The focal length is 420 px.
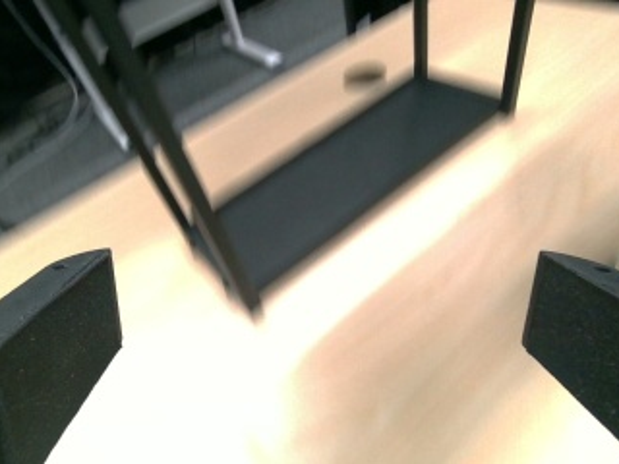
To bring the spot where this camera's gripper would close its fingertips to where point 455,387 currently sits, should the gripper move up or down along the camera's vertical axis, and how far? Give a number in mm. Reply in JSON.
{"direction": "down", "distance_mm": 83}

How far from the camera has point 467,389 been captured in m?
0.24

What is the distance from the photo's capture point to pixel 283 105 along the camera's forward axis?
50.5cm

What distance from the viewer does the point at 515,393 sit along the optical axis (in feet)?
0.79

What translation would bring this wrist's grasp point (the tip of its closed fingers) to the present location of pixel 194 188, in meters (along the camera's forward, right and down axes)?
(0.113, -0.066, -0.030)

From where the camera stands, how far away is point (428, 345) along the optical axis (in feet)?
0.87

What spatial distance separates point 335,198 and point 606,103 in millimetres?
263

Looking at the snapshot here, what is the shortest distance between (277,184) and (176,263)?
11.5cm

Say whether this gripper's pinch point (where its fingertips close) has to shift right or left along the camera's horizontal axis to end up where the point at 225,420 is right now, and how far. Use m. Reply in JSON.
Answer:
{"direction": "left", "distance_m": 0.054}

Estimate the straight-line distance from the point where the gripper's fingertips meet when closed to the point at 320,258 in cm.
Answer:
21.4

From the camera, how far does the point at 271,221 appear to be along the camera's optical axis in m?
0.36

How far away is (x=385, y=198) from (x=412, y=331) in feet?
0.42

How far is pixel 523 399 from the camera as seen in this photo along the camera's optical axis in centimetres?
23.8

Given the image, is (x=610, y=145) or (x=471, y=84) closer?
(x=610, y=145)

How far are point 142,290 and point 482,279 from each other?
0.846 feet

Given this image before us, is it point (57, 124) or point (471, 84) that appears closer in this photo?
point (471, 84)

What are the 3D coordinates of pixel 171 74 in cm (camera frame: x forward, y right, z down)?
(197.7, -67.1, -76.3)

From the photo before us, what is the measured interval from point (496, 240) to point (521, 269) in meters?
0.03

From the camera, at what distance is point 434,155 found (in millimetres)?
383

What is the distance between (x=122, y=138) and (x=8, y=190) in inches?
19.54

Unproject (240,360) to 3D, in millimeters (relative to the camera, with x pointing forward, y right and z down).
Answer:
(276, -46, 86)

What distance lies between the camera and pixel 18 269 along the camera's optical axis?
39.4 cm

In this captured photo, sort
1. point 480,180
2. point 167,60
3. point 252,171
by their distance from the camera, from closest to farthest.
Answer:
1. point 480,180
2. point 252,171
3. point 167,60

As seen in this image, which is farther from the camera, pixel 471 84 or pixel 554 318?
pixel 471 84

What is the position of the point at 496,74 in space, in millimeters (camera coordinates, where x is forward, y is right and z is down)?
(465, 201, -171)

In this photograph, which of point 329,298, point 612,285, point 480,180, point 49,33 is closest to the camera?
point 612,285

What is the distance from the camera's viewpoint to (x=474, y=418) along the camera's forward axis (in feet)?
0.77
